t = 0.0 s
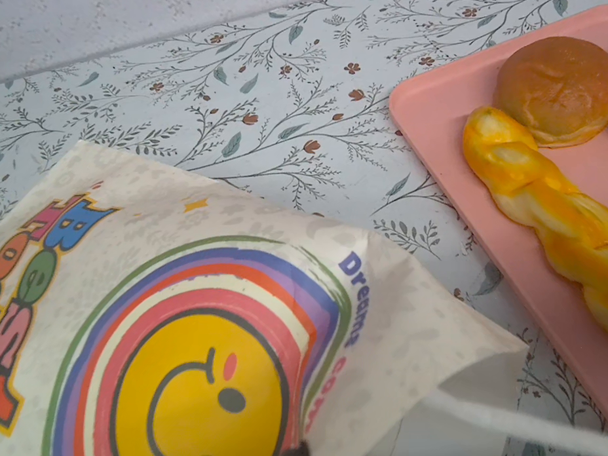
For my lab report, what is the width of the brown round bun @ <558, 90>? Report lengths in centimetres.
I'd estimate 8.7 cm.
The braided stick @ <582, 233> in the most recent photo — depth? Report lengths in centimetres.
I'd estimate 28.1 cm.
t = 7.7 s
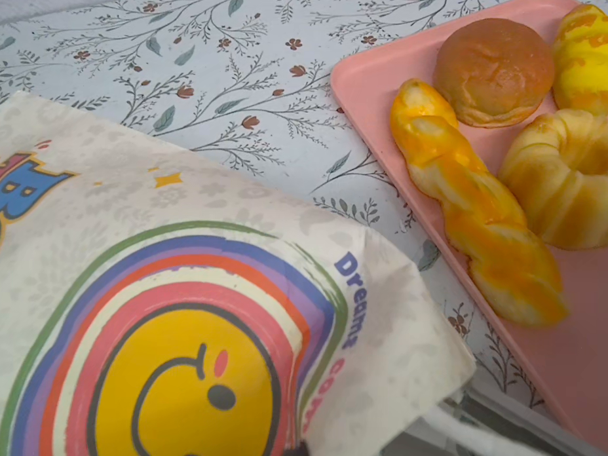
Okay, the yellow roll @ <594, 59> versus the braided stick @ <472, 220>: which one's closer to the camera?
Closer: the braided stick
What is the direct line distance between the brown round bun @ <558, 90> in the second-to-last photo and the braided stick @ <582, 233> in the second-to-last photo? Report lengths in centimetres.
Straight line: 11.3 cm.
